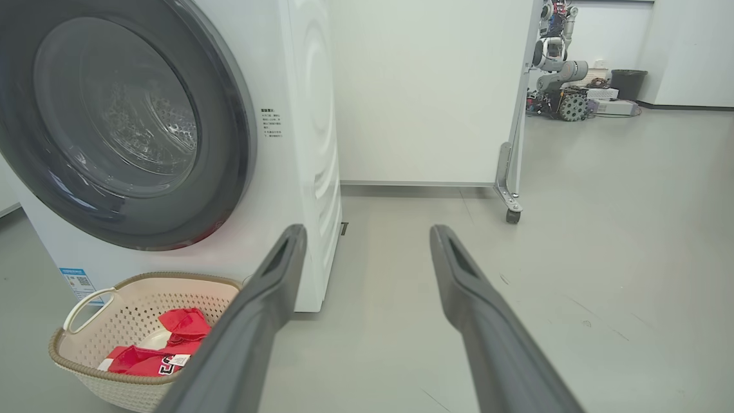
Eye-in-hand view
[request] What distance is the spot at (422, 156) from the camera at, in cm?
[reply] Around 119.9 cm.
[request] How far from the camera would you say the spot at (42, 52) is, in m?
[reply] Somewhere near 0.481 m.
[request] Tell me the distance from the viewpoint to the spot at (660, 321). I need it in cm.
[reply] It's roughly 67.1 cm from the lens.
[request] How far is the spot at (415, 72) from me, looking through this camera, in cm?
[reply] I'd estimate 108.3 cm.
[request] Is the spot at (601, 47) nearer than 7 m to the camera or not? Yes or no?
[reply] yes
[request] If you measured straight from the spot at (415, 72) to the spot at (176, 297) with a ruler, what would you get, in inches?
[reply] approx 37.8 in
